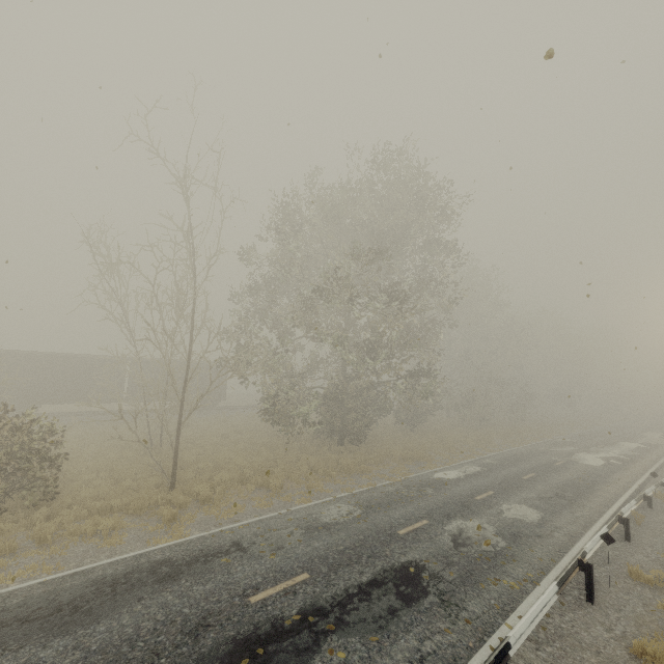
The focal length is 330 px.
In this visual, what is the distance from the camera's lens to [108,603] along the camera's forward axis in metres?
6.77

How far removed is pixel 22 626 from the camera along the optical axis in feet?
20.0

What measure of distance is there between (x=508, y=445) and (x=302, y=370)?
700 inches

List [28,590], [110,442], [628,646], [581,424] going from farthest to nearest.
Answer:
[581,424] → [110,442] → [28,590] → [628,646]

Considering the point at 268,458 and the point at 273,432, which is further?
the point at 273,432

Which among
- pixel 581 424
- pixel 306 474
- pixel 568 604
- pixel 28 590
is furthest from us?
pixel 581 424

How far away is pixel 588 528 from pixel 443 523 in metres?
5.29

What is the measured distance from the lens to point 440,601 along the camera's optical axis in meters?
7.39

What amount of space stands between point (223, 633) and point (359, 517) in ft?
19.8

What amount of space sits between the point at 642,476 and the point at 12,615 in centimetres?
2691

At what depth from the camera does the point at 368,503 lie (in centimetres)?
1269

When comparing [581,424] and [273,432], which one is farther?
[581,424]

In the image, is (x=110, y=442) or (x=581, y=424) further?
(x=581, y=424)

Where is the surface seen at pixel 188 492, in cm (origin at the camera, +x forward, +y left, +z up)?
(1359, 588, -656)

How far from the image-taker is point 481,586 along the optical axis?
7977mm

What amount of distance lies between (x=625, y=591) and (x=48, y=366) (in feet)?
110

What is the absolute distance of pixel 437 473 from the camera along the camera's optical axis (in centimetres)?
1722

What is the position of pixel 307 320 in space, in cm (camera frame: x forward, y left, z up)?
(1858, 136, 67)

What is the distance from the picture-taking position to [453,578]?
8242 millimetres

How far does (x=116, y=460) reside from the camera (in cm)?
1686

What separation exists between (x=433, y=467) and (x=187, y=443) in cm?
1499
